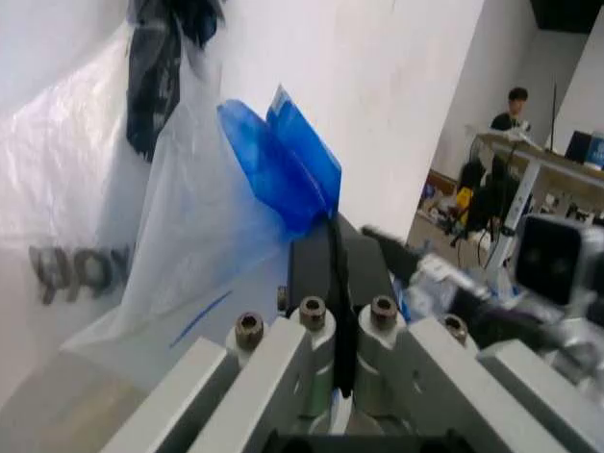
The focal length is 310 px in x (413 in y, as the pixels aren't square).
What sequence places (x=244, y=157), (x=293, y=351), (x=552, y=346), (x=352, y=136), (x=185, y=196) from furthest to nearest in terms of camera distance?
(x=352, y=136) > (x=185, y=196) > (x=552, y=346) > (x=244, y=157) > (x=293, y=351)

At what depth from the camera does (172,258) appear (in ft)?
0.776

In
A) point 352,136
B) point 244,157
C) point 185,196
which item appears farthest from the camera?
point 352,136

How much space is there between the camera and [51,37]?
0.594 feet

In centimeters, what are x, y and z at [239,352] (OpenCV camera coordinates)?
(-1.7, 2.5, 8.4)

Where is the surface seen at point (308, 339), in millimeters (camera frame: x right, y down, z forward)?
(2, 20, 75)

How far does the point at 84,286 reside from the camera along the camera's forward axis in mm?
174

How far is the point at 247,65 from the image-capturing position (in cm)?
27.3

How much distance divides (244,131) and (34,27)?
136mm

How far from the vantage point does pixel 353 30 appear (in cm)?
34.5

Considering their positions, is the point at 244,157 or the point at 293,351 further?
the point at 244,157

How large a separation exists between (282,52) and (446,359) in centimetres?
27.2

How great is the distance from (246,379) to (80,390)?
0.579 feet

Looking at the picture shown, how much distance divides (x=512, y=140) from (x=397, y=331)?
173.0 centimetres

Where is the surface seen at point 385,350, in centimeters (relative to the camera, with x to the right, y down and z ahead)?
(2.1, 2.3, 7.8)

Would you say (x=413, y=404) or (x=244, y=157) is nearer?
(x=413, y=404)

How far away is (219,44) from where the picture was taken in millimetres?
250

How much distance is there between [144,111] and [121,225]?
5.4cm

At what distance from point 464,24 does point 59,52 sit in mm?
546

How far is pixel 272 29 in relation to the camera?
27.8 centimetres

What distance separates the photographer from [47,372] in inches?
6.80

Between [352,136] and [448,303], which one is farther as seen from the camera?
[352,136]

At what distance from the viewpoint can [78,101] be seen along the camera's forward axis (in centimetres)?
17.4
